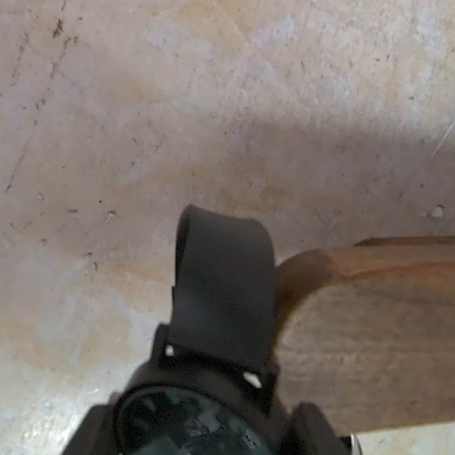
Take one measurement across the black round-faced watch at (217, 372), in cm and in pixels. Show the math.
Real span ≈ 3.1 cm
Endpoints: (130, 378), (278, 368)
Span in pixels = sqrt((278 - 130)^2 + (378 - 368)^2) = 148 px
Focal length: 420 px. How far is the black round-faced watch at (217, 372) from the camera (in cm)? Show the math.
Distance = focal length * real span / span in pixels = 420 * 3.1 / 148 = 8.8 cm
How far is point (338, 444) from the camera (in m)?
0.078
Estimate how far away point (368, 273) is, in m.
0.117
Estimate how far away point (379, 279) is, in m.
0.118
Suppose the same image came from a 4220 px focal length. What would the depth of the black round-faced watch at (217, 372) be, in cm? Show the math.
Distance = focal length * real span / span in pixels = 4220 * 3.1 / 148 = 88.4 cm
